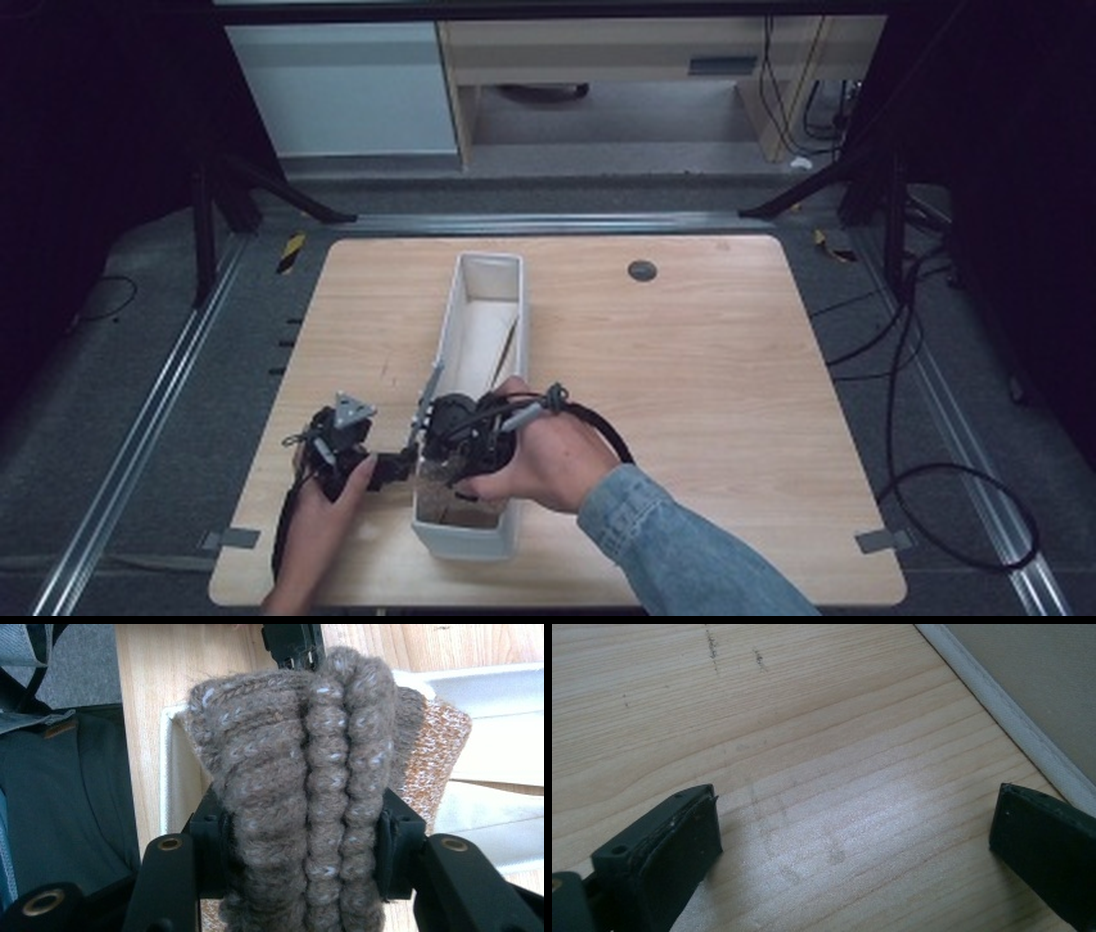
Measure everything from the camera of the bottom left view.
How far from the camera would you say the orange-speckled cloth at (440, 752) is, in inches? 4.7 in
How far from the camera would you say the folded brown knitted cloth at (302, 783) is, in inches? 3.2 in
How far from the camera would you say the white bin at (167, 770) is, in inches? 5.2 in
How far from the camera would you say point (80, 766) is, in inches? 10.8 in
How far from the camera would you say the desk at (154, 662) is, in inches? 9.2 in
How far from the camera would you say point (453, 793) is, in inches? 9.3 in
